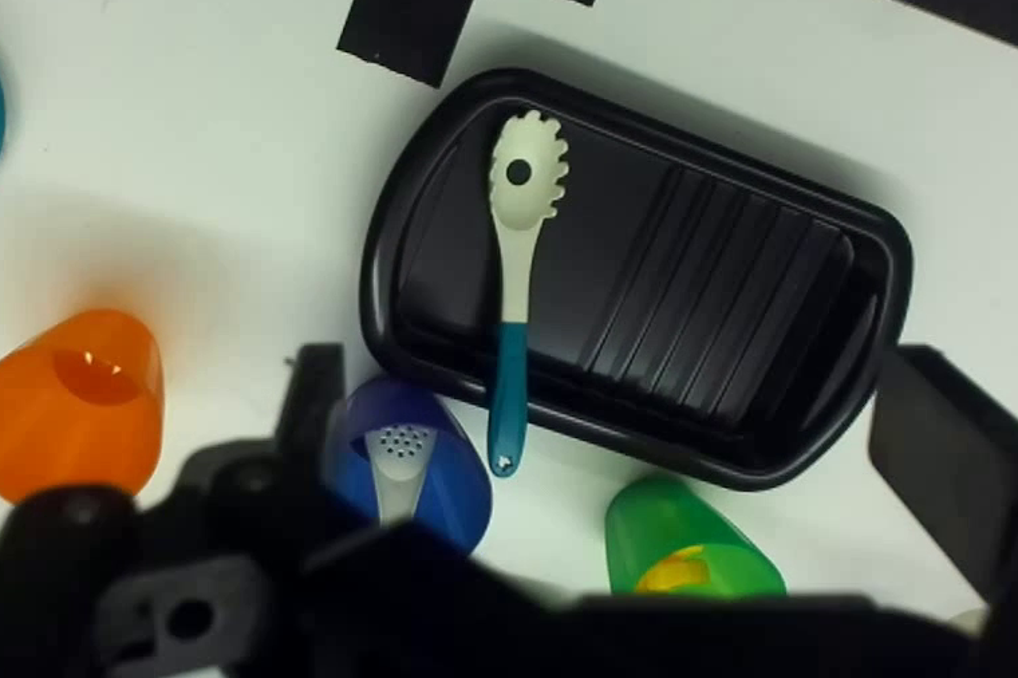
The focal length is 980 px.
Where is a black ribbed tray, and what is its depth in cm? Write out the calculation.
Position in the image: (694, 291)
Edge pixels: (572, 434), (690, 135)
Apparent size = sqrt((690 - 572)^2 + (434 - 135)^2) = 321 px
Physical size ≈ 15.0 cm
Depth = focal length * physical size / apparent size = 980 * 15.0 / 321 = 45.8 cm
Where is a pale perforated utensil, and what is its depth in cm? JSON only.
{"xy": [401, 457], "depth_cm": 42.6}
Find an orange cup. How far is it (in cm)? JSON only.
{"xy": [50, 422], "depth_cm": 45.1}
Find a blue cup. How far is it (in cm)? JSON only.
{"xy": [453, 485], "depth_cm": 42.9}
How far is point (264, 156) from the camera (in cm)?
45.2
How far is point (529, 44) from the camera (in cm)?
44.6
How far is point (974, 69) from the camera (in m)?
0.46
